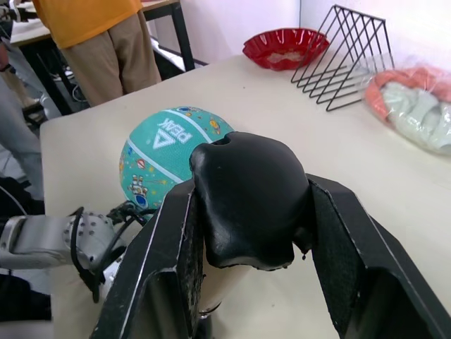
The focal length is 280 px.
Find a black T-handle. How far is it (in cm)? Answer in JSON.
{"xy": [246, 200], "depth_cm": 7.8}
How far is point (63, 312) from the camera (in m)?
0.35
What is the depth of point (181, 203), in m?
0.07
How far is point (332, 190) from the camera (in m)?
0.08
